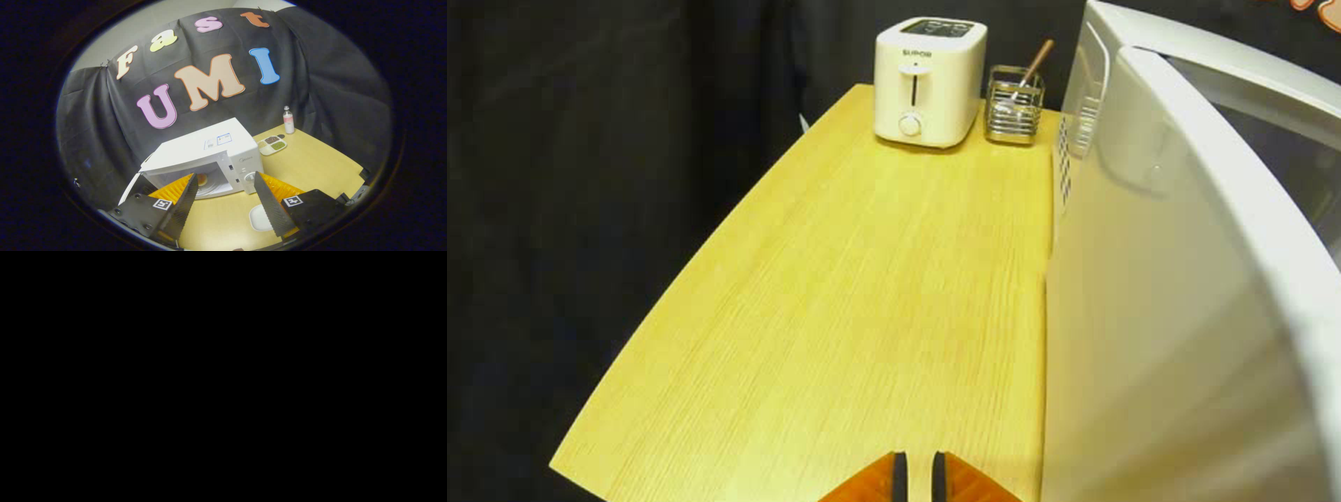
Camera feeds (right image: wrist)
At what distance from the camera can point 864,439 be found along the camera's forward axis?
29.5cm

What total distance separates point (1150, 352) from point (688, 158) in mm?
585

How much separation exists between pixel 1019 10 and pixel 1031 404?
0.713 meters

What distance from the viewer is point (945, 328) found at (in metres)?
0.377

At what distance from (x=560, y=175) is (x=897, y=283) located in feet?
1.252

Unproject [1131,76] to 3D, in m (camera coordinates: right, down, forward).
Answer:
(0.139, -0.119, 0.228)

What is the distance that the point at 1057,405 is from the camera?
11.11 inches

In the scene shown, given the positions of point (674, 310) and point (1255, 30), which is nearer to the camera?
point (674, 310)

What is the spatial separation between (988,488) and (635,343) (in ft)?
1.090

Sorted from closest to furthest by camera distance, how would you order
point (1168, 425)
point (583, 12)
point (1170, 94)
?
point (1168, 425), point (1170, 94), point (583, 12)

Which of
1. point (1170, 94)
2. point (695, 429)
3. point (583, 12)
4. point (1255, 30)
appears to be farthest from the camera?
point (1255, 30)

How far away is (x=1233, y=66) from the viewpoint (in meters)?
0.245

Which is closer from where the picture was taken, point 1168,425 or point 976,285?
point 1168,425

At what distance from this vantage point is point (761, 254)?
1.423 feet

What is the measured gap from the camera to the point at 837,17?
750 mm

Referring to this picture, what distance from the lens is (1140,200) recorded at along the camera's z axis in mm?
207

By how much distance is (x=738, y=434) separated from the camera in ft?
0.948

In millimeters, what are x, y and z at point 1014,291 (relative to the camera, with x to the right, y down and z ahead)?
(112, 43, 411)

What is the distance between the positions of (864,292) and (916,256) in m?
0.073

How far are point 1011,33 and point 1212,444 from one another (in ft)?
2.623

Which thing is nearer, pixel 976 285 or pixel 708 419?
pixel 708 419

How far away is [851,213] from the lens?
49.1 cm

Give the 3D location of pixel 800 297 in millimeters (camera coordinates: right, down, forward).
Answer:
(-81, 46, 395)
